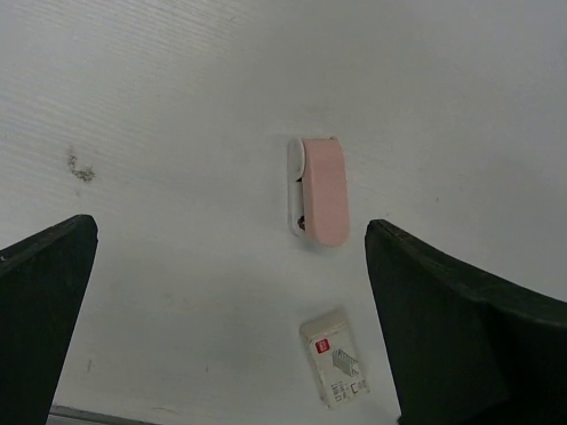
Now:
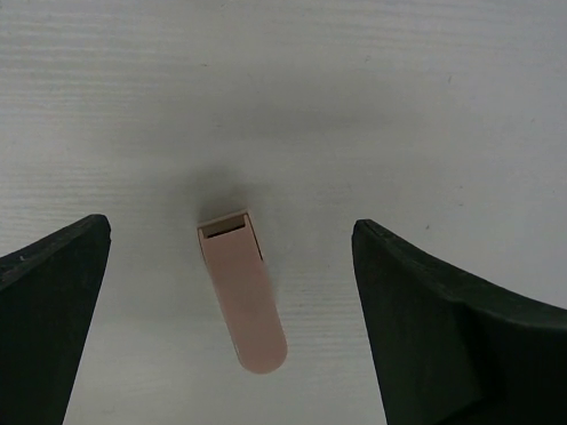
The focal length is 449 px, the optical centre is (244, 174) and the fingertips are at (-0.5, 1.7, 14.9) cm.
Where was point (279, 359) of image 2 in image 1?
[344, 238]
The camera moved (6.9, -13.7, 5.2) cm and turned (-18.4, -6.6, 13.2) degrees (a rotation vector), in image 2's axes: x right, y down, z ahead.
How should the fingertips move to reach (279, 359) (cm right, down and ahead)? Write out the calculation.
Same point in image 1: (344, 238)
Lens distortion: small
Without the rotation = (344, 238) rotated by (18.4, 6.6, -13.2) degrees = (397, 61)
Shift in y = 61 - 359 = -298 px
Pixels from centre = 61 - 174 = -113 px
Depth = (focal length * move down - pixels from centre * move ahead) / shift = (449 * (-13.7) - (-113) * 5.2) / (-298) = (-6151.3 - (-587.6)) / (-298) = -5563.7 / (-298) = 18.7 cm
Right of the camera = (x - centre x) * depth / focal length = (279 - 244) * 18.7 / 449 = 1.5 cm
Down from the camera = (y - centre y) * depth / focal length = (359 - 174) * 18.7 / 449 = 7.7 cm
Offset = (right, down, depth) - fingertips = (1.5, 7.7, 18.7) - (-0.5, 1.7, 14.9) = (2.0, 6.0, 3.8) cm
Between the fingers? no
